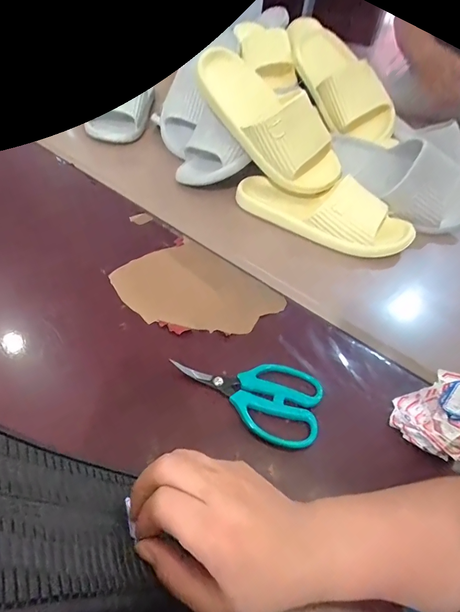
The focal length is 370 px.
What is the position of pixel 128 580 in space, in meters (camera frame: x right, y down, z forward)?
(-0.057, 0.153, 0.206)

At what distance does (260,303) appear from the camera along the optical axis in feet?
1.494

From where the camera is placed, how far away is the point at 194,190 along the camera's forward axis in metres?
0.617

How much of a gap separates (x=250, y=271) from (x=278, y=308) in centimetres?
7.4

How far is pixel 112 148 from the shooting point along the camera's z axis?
2.191 ft

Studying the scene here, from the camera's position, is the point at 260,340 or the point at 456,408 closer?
the point at 456,408

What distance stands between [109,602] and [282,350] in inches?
11.05

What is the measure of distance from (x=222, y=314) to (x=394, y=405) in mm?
211

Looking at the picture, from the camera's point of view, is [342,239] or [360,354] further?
[342,239]

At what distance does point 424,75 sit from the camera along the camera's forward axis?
909 millimetres

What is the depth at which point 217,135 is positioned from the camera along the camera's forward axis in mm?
586

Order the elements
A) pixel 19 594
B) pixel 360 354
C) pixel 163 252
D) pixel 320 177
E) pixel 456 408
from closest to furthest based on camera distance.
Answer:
pixel 19 594 < pixel 456 408 < pixel 360 354 < pixel 163 252 < pixel 320 177

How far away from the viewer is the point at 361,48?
1110 millimetres

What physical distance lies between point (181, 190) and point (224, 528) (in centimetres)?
53.5

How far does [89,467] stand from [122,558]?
0.060m

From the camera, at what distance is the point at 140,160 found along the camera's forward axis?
2.142 ft

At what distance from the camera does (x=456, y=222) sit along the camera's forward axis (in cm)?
69.5

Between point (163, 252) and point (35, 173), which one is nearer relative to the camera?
point (163, 252)

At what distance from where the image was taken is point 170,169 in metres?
0.638

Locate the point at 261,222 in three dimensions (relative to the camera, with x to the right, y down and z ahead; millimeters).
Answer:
(49, -130, 577)

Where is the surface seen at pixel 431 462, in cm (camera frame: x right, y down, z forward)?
(18.5, 14.4, 33.9)

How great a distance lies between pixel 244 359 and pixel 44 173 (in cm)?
48.3

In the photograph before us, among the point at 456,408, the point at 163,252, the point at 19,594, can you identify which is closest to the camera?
the point at 19,594
